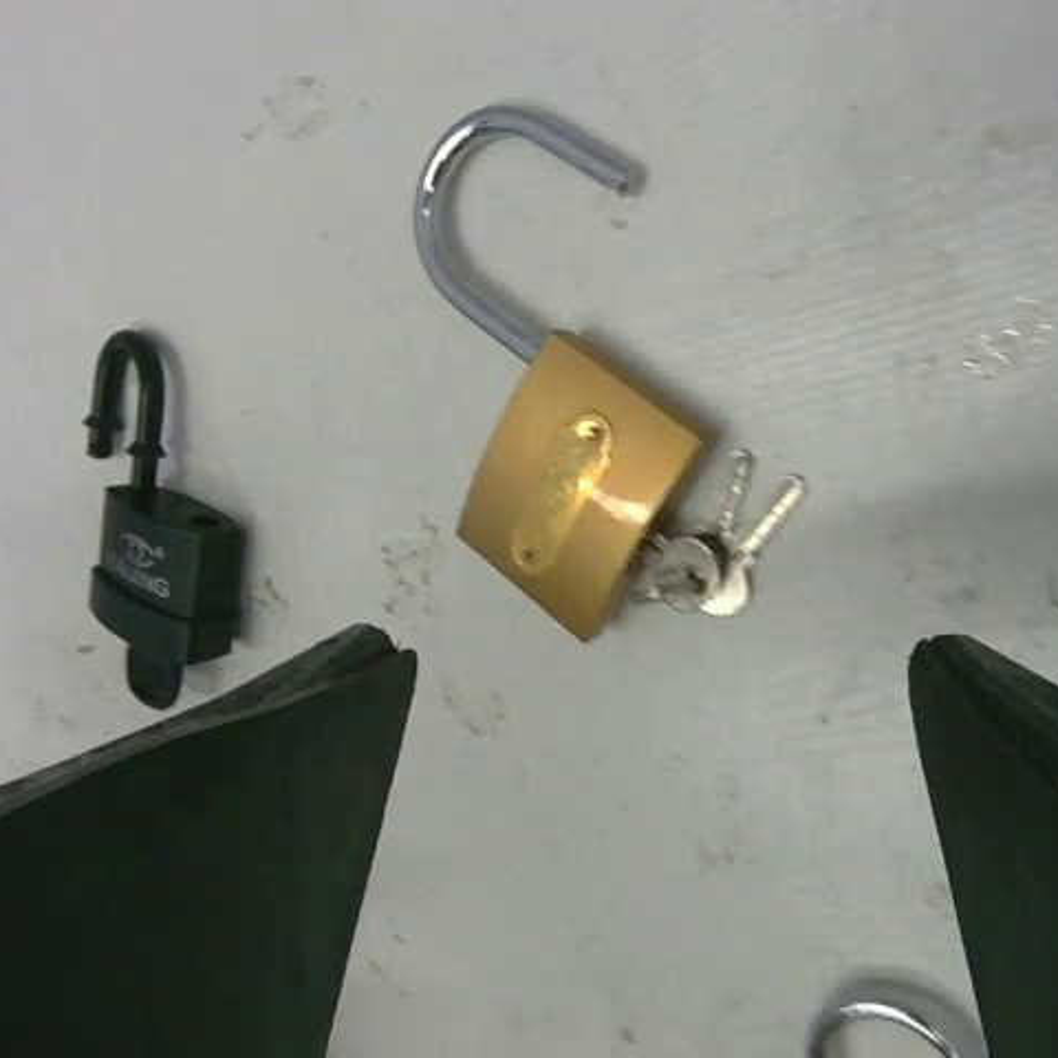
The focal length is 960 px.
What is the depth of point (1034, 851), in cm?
9.7
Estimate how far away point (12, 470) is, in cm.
39.7
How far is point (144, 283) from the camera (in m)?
0.334
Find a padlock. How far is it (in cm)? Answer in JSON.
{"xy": [170, 549], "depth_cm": 31.7}
